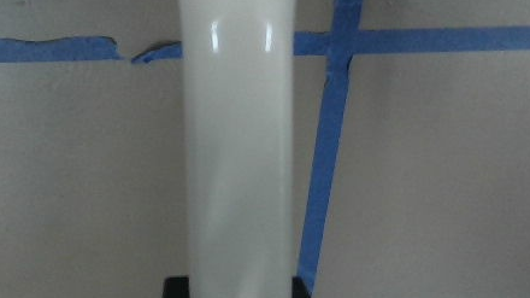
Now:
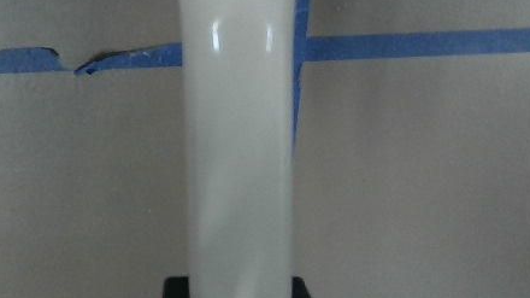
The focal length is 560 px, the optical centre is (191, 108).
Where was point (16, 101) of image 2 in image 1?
[72, 89]
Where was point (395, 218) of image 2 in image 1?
[434, 212]
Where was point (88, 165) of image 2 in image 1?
[137, 153]
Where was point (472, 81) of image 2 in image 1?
[518, 76]
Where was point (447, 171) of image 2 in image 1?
[488, 166]
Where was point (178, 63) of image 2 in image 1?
hidden
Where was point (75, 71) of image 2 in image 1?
[131, 60]
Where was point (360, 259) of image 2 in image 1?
[397, 252]
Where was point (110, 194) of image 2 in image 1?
[156, 182]
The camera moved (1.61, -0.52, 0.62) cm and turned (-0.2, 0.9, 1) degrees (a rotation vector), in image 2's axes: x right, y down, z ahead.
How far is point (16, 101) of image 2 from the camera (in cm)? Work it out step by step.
Same point in image 1: (72, 89)
Lens distortion: small
Without the rotation = (72, 89) rotated by (0.2, -0.9, -1) degrees = (62, 89)
Parallax in x = 62 - 16 = 46 px
Pixels from centre = 62 - 191 = -129 px
Depth = (focal length * move right - pixels from centre * move ahead) / parallax = (560 * 1.61 - (-129) * 0.62) / 46 = (901.6 - (-79.98)) / 46 = 981.58 / 46 = 21.3 cm
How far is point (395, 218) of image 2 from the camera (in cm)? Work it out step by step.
Same point in image 1: (434, 212)
Lens distortion: small
Without the rotation = (434, 212) rotated by (0.2, -0.9, -1) degrees = (425, 205)
Parallax in x = 425 - 395 = 30 px
Pixels from centre = 425 - 191 = 234 px
Depth = (focal length * move right - pixels from centre * move ahead) / parallax = (560 * 1.61 - 234 * 0.62) / 30 = (901.6 - 145.08) / 30 = 756.52 / 30 = 25.2 cm
